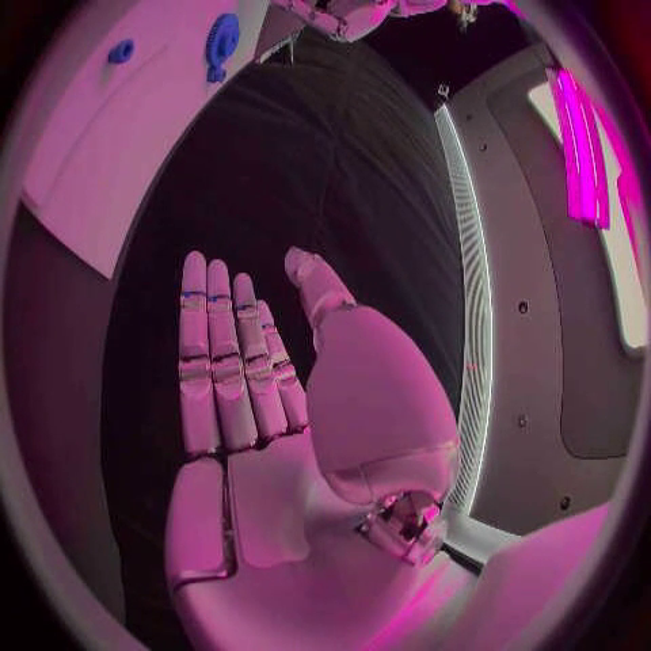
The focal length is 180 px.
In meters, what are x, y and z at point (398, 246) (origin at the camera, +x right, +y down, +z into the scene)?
(0.390, -0.325, 0.864)

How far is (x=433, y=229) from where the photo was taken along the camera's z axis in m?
1.11

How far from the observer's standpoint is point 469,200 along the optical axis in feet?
4.73

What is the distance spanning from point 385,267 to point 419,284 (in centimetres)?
29.7

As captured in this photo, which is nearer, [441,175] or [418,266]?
[418,266]

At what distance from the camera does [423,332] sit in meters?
0.94

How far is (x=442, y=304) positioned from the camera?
1.09 m

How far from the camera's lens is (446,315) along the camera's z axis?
3.675ft

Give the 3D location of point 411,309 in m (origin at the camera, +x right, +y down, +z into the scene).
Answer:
(0.464, -0.065, 0.886)

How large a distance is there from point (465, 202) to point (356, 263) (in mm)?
1859

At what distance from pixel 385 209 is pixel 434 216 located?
25.72 inches

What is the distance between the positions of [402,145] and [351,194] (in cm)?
81.4

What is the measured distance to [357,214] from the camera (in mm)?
733

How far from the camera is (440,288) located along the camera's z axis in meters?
1.08

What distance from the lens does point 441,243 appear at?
117.0 centimetres

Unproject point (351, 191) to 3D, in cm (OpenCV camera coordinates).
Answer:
(13.3, -47.2, 72.7)

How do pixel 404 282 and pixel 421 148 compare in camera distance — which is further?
pixel 421 148

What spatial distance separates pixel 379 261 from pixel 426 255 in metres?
0.48

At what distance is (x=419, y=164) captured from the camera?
114.3cm

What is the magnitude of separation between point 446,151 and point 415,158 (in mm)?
1240
